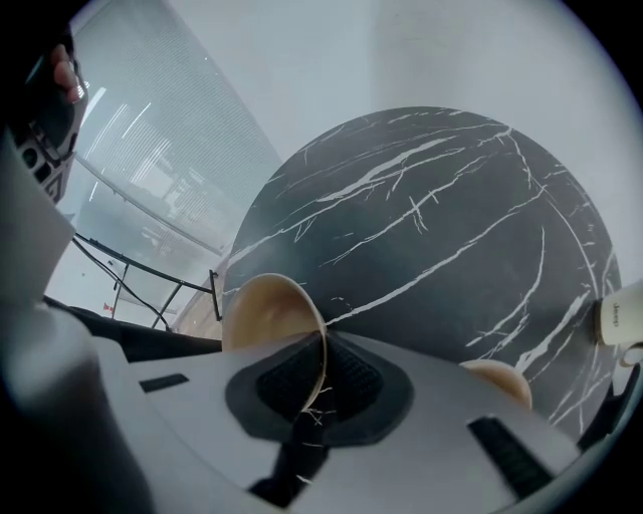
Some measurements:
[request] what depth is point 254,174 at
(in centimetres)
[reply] 112.9
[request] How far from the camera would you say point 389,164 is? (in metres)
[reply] 0.213
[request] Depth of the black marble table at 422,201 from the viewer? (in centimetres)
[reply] 16.7
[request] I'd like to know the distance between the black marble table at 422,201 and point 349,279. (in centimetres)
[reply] 13.8
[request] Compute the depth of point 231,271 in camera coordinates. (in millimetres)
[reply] 239
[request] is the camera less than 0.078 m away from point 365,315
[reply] no
